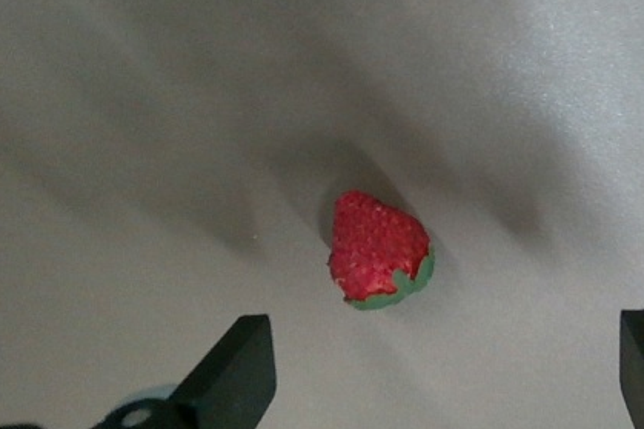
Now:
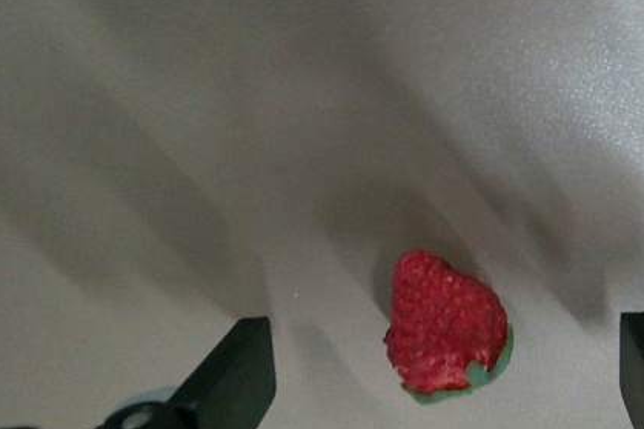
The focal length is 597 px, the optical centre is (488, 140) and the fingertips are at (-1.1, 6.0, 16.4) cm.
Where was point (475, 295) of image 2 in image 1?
[399, 219]
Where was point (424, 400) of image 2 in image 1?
[359, 304]
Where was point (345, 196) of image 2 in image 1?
[292, 146]
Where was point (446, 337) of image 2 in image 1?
[375, 251]
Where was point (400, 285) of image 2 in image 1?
[338, 216]
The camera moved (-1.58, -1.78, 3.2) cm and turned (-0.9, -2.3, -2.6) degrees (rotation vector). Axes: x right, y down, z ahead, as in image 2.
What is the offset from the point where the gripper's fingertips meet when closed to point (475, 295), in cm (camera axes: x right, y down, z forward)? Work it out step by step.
In image 1: (399, 219)
Lens distortion: small
With the camera's turn undone = (399, 219) rotated by (0.9, 2.3, 2.6) degrees = (420, 206)
Parallax in y = 206 - 295 = -89 px
Pixels from centre = 206 - 140 = 66 px
Depth = (focal length * move down - pixels from centre * move ahead) / parallax = (597 * (-1.78) - 66 * 3.2) / (-89) = (-1062.66 - 211.2) / (-89) = -1273.86 / (-89) = 14.3 cm
Right of the camera = (x - centre x) * depth / focal length = (475 - 488) * 14.3 / 597 = -0.3 cm
Down from the camera = (y - centre y) * depth / focal length = (295 - 140) * 14.3 / 597 = 3.7 cm
From the fingertips = (right, down, depth) - fingertips = (-0.3, 3.7, 14.3) - (-1.1, 6.0, 16.4) = (0.8, -2.3, -2.1) cm
Between the fingers? no
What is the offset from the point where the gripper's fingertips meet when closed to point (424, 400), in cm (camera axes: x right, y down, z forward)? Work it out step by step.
In image 1: (359, 304)
Lens distortion: small
With the camera's turn undone = (359, 304) rotated by (0.9, 2.3, 2.6) degrees = (377, 287)
Parallax in y = 287 - 400 = -113 px
Pixels from centre = 287 - 140 = 147 px
Depth = (focal length * move down - pixels from centre * move ahead) / parallax = (597 * (-1.78) - 147 * 3.2) / (-113) = (-1062.66 - 470.4) / (-113) = -1533.06 / (-113) = 13.6 cm
Right of the camera = (x - centre x) * depth / focal length = (424 - 488) * 13.6 / 597 = -1.5 cm
Down from the camera = (y - centre y) * depth / focal length = (400 - 140) * 13.6 / 597 = 5.9 cm
From the fingertips = (right, down, depth) - fingertips = (-1.5, 5.9, 13.6) - (-1.1, 6.0, 16.4) = (-0.4, -0.1, -2.8) cm
Between the fingers? maybe
